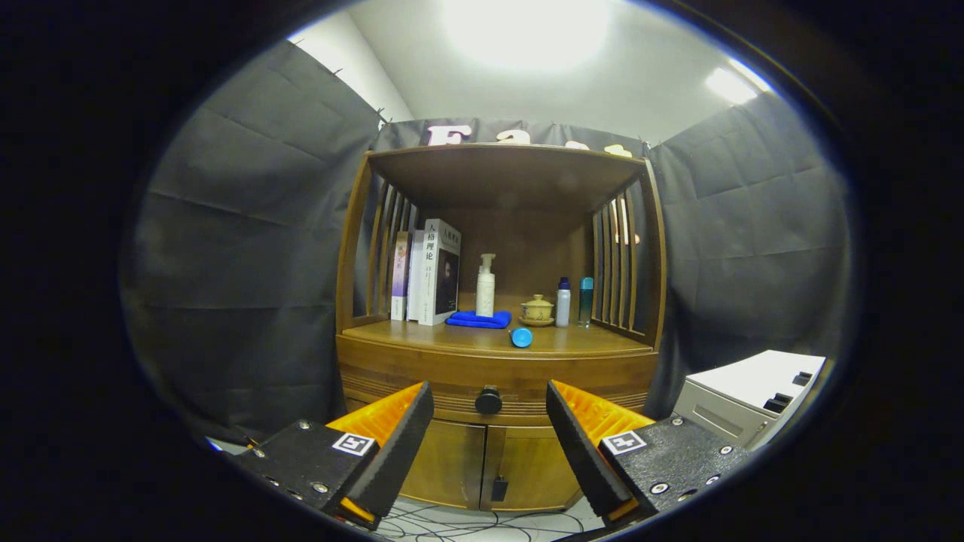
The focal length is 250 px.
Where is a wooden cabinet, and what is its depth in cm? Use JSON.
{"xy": [497, 361], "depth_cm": 32.5}
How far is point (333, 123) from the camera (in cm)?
79.0
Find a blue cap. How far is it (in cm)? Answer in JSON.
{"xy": [563, 283], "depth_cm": 57.9}
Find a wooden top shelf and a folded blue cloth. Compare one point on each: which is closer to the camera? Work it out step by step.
Wooden top shelf: pixel (504, 162), depth ≈ 42.2 cm
Folded blue cloth: pixel (479, 320), depth ≈ 54.8 cm
Compare the depths: 42.2 < 54.8
Answer: wooden top shelf
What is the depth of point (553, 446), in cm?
30.1
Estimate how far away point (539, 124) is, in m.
1.17
